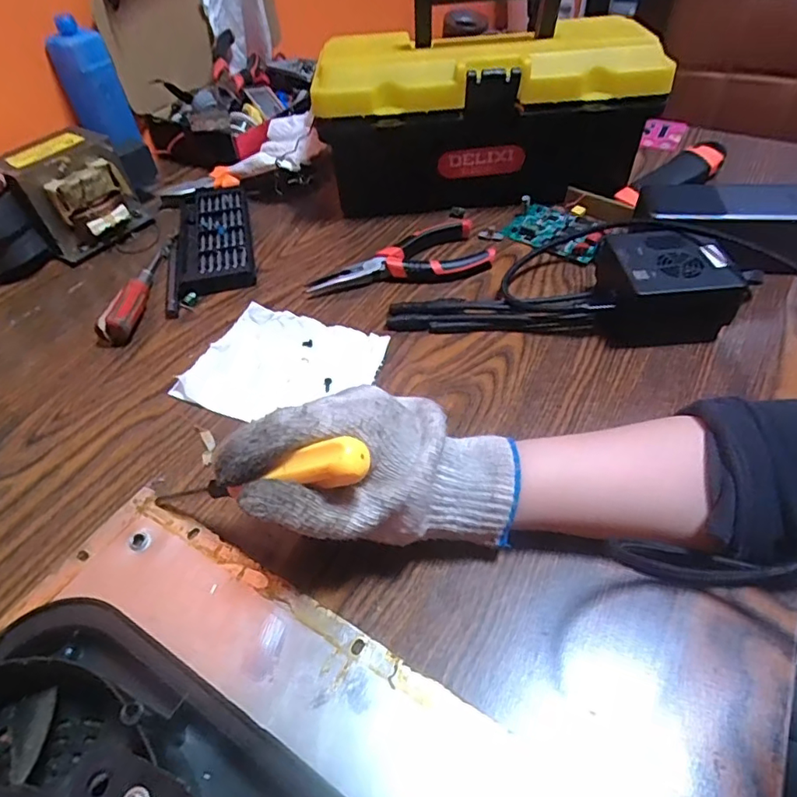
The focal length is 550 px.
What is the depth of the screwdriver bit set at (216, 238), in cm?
51.1
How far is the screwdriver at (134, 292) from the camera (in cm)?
46.4
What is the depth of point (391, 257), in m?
0.460
